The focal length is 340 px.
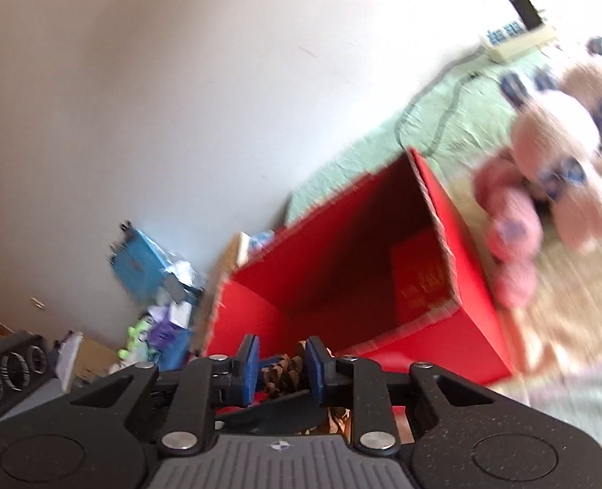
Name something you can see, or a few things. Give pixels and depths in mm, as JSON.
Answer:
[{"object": "pine cone", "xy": [282, 370], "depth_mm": 130}]

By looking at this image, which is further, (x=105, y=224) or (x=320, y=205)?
(x=105, y=224)

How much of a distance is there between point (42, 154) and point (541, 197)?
1170 millimetres

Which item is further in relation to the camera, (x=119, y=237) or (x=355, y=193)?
(x=119, y=237)

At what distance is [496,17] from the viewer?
0.497 m

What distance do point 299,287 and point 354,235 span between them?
0.121 m

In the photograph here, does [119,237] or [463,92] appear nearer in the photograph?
[463,92]

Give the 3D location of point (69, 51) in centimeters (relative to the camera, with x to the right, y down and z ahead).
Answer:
(-55.9, -48.9, 58.9)

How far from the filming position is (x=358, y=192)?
351 mm

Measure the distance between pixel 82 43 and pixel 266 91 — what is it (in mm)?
479

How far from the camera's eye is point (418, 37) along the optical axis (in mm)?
567

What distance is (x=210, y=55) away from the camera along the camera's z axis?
0.625 metres

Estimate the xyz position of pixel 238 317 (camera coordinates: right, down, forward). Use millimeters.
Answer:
(-83, 97, 438)

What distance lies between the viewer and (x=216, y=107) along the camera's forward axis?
71.1cm

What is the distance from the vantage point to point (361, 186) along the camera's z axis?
1.134 ft

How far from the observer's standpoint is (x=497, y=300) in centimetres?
26.1

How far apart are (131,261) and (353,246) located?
86.2 centimetres

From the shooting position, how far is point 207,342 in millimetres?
383
